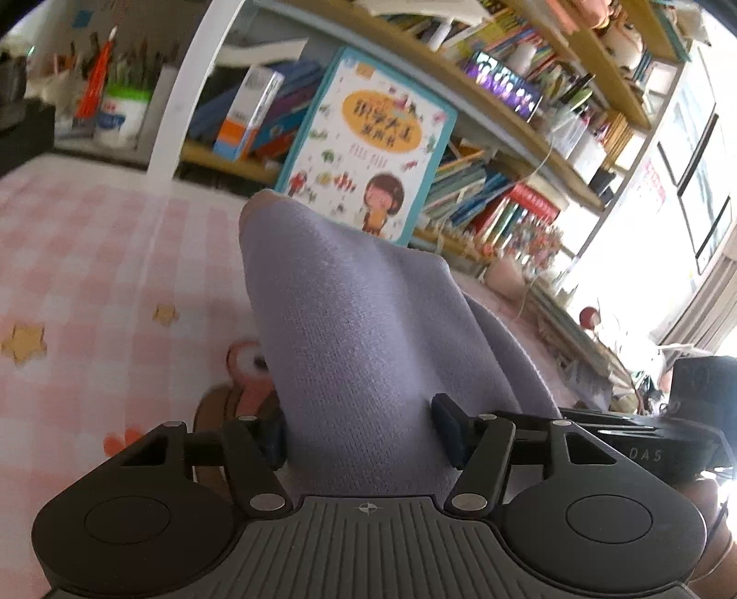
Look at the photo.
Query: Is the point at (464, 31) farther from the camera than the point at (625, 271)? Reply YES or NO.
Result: NO
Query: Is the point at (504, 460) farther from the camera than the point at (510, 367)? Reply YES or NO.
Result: NO
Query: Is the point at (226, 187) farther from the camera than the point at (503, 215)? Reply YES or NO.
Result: NO
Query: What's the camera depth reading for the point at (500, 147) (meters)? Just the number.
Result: 0.711
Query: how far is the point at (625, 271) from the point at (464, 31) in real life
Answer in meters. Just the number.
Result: 1.552
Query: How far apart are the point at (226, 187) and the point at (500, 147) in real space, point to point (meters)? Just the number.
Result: 0.622
